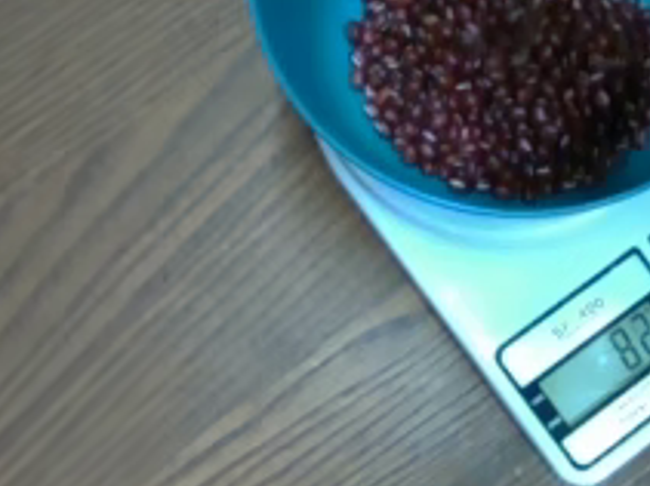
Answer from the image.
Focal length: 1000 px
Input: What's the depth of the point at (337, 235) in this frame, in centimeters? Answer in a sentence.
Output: Along the camera's viewing axis, the point at (337, 235) is 40 cm out.
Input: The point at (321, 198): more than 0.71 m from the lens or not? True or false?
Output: false
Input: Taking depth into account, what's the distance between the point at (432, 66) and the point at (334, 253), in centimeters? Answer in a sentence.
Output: The Euclidean distance from the point at (432, 66) to the point at (334, 253) measures 9 cm.
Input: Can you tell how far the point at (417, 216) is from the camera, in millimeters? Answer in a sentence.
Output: Seen from the camera, the point at (417, 216) lies at a depth of 371 mm.
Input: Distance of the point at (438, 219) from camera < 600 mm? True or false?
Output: true
